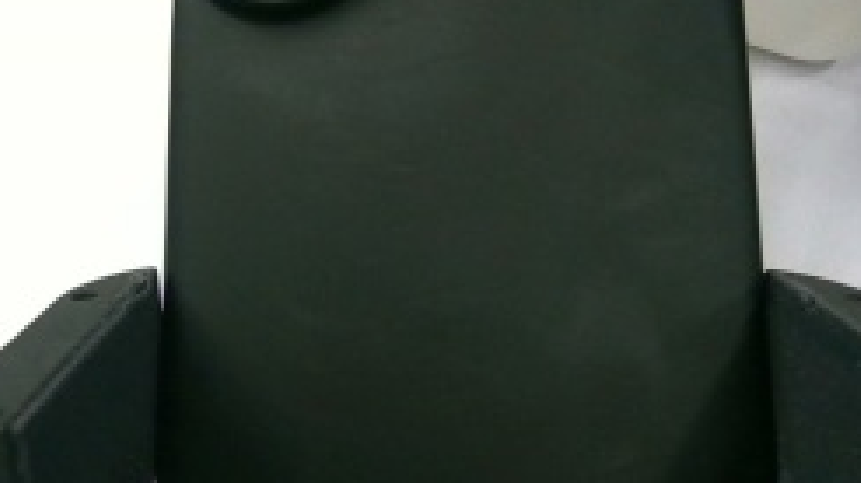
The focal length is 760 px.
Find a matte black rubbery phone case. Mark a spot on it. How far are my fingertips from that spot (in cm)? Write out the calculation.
Where the fingertips would meet: at (460, 310), depth: about 11.4 cm
Matte black rubbery phone case: at (470, 463), depth: about 8.5 cm
Ahead = object depth - fingertip depth = 8.5 - 11.4 = -2.9 cm
Right of the fingertips: about -0.1 cm
Down from the fingertips: about 1.5 cm
Straight-line distance = sqrt(ahead^2 + right^2 + down^2) = sqrt((-2.9)^2 + (-0.1)^2 + 1.5^2) = 3.3 cm
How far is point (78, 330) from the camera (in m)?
0.08
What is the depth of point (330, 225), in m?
0.09
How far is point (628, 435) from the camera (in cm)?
8.5
